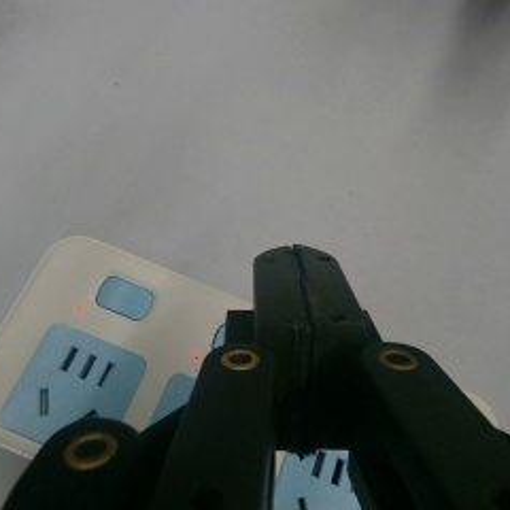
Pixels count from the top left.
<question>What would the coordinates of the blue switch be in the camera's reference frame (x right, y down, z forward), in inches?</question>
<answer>[-1.7, 0.5, 6.2]</answer>
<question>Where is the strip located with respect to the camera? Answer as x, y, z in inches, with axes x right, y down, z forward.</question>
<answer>[-2.8, 1.3, 5.7]</answer>
